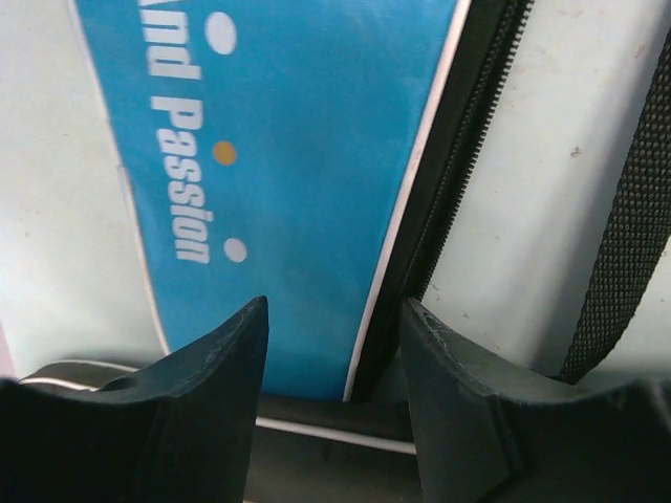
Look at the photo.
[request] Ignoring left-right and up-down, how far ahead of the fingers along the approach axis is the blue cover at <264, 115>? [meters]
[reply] 0.037 m
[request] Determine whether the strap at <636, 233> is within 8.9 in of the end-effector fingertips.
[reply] Yes
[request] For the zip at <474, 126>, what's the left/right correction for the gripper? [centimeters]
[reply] 3.9 cm to the right
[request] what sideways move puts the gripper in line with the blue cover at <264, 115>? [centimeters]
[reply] 2.2 cm to the left
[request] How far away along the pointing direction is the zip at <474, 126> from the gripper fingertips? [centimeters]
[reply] 1.6 cm
